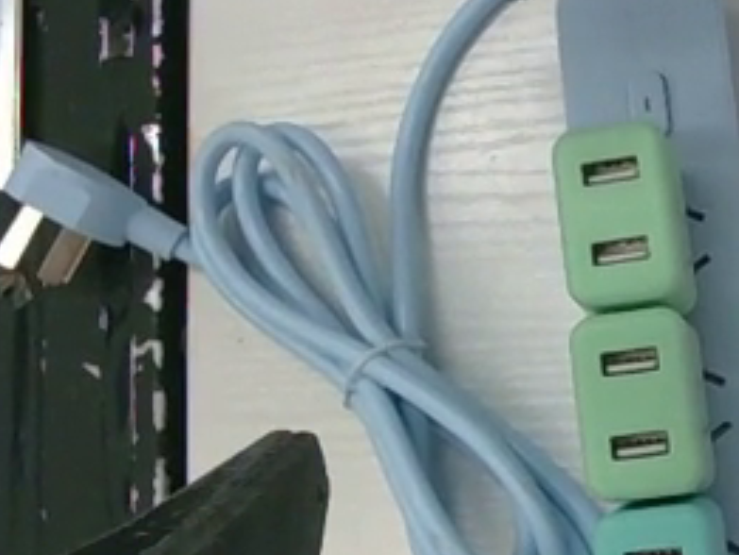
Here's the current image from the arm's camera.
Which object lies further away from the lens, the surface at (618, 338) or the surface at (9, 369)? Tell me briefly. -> The surface at (9, 369) is the farther one.
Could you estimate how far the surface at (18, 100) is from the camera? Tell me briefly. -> The surface at (18, 100) sits about 407mm away.
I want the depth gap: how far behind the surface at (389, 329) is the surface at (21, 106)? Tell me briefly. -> That's about 74mm.
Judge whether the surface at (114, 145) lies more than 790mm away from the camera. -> No.
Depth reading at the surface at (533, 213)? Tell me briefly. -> It's about 344mm away.
